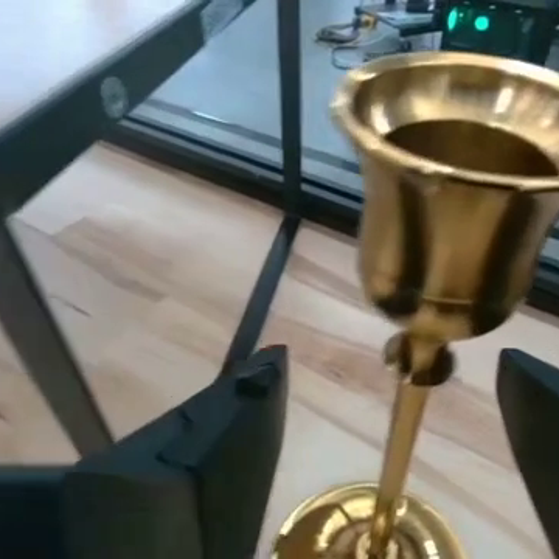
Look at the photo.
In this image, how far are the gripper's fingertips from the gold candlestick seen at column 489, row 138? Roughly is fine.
6 centimeters
